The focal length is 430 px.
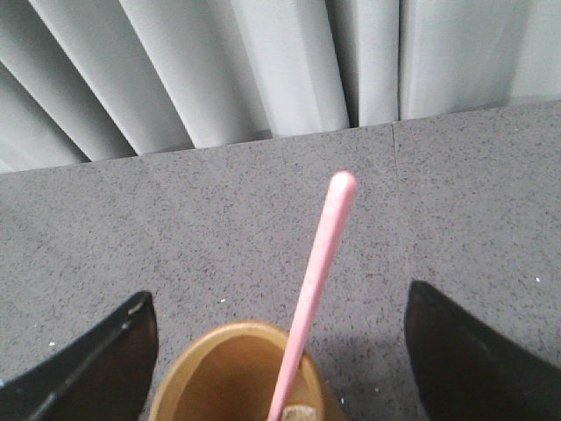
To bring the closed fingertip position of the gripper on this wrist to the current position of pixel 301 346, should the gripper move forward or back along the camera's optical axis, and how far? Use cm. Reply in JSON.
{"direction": "forward", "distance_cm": 7.1}

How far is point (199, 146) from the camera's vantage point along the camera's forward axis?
20.58 inches

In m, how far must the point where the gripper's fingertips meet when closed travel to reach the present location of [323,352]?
0.223

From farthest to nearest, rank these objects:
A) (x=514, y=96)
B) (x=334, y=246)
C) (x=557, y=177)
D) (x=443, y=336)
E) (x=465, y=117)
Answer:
(x=514, y=96) → (x=465, y=117) → (x=557, y=177) → (x=334, y=246) → (x=443, y=336)

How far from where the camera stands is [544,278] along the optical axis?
1.032ft

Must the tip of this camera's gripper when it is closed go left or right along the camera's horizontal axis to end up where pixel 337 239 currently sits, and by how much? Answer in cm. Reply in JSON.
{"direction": "right", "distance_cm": 1.9}

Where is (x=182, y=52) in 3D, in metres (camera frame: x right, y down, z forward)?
(-0.094, -0.147, 0.430)

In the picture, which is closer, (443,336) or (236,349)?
(443,336)

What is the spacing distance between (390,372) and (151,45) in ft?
1.164

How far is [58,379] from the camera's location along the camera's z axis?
73 millimetres

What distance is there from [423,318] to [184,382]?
0.479 ft

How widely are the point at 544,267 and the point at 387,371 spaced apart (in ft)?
0.460

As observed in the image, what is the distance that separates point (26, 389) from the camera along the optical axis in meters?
0.070

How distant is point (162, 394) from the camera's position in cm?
19.9

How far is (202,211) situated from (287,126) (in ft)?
0.456

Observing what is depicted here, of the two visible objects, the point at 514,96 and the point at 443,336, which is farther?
the point at 514,96

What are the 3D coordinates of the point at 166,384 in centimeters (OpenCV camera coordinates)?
(-5.2, 8.5, 20.1)

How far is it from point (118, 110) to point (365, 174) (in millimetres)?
293

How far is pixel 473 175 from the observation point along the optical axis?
1.273ft

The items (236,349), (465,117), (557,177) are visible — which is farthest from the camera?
(465,117)

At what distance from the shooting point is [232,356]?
22.5cm

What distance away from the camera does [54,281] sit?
441 mm

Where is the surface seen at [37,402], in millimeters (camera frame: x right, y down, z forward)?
(-37, 31, 66)

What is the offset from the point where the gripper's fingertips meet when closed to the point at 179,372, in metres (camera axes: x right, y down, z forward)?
(-0.050, 0.049, 0.089)

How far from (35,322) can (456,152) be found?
1.411 feet

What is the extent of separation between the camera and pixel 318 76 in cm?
42.8

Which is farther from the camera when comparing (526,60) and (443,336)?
(526,60)
